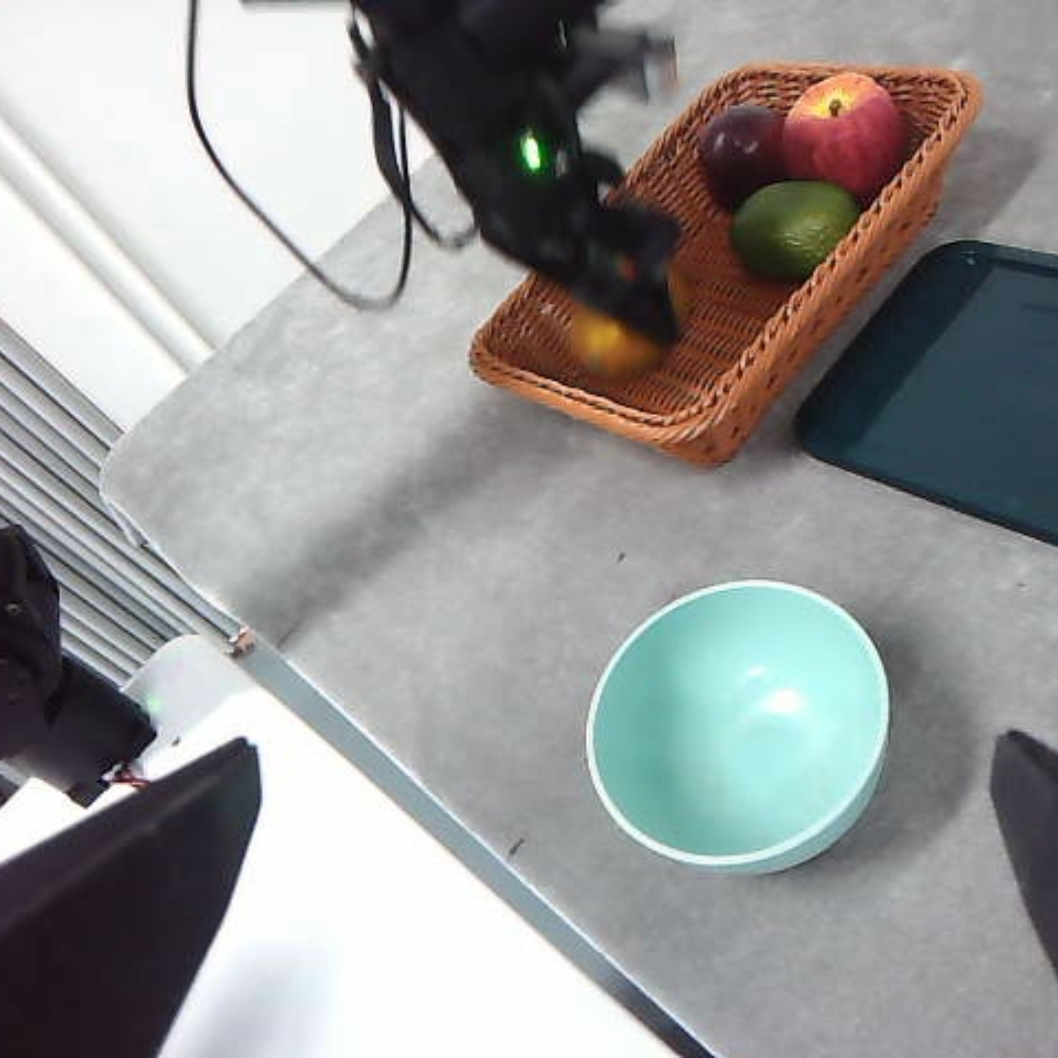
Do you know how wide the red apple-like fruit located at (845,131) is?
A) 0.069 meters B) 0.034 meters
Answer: A) 0.069 meters
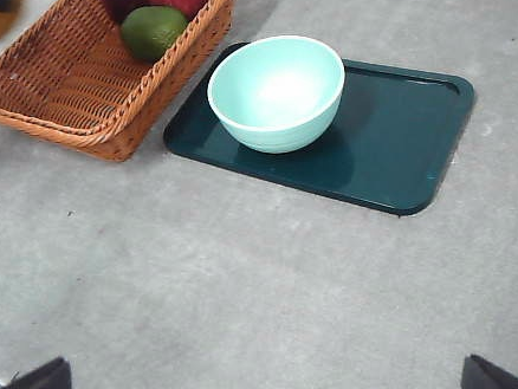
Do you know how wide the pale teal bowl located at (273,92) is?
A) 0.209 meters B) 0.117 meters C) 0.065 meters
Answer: B) 0.117 meters
